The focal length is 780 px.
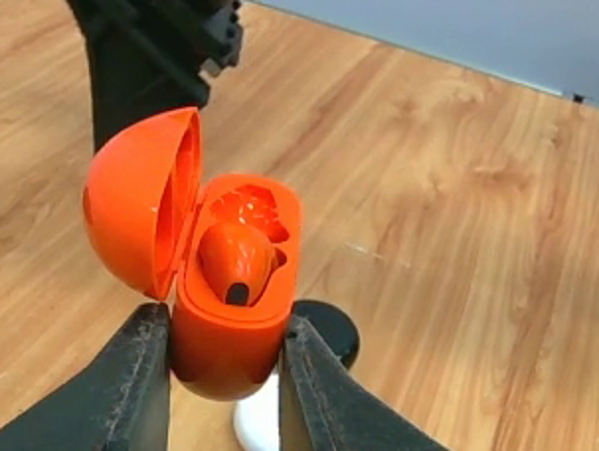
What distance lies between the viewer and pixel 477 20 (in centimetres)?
78.1

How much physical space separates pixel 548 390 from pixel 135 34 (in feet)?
0.922

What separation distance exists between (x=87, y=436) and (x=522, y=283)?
1.425ft

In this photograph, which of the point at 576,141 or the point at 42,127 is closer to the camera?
the point at 42,127

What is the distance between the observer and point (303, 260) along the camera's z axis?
0.482 meters

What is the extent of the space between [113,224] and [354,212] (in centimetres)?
40.0

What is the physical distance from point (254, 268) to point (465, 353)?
32.8 centimetres

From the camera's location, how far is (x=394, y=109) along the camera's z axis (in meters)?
0.632

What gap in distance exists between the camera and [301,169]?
0.548 m

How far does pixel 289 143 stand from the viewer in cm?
57.1

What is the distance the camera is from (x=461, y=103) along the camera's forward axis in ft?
2.159

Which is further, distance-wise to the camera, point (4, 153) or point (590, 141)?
point (590, 141)

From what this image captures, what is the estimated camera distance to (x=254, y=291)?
0.418 ft

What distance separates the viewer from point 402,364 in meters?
0.419

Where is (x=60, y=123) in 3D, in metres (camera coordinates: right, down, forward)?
(-0.173, -0.073, 0.545)

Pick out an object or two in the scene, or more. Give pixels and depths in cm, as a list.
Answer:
- orange charging case [228,315]: 12.5 cm
- lid [137,202]: 12.2 cm
- table [513,206]: 55.2 cm

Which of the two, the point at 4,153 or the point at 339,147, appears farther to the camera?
the point at 339,147

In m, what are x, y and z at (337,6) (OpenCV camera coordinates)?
(0.038, -0.232, 0.831)
